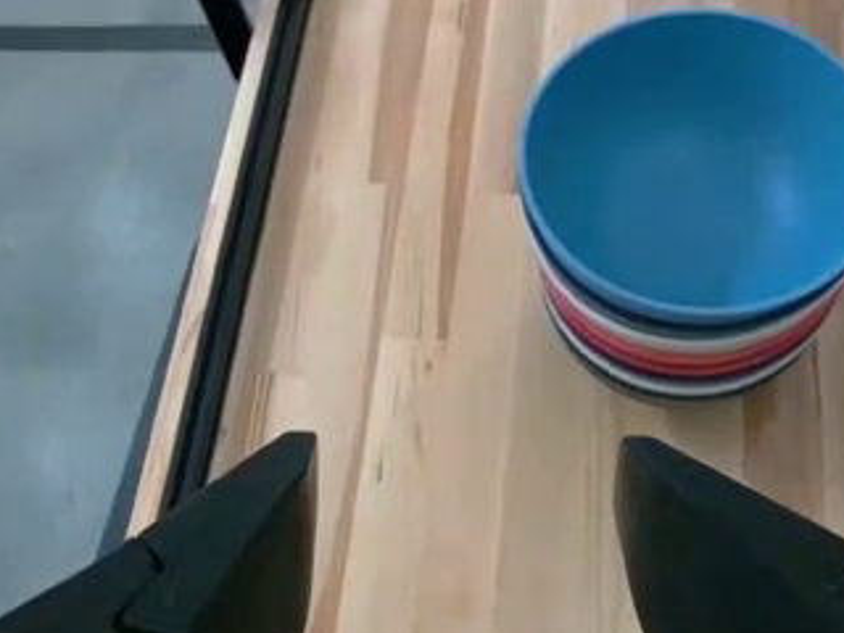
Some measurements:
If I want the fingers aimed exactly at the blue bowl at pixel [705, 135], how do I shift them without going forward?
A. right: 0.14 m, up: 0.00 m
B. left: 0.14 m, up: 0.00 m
A. right: 0.14 m, up: 0.00 m
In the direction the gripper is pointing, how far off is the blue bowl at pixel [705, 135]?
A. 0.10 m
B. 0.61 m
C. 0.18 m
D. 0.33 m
D. 0.33 m
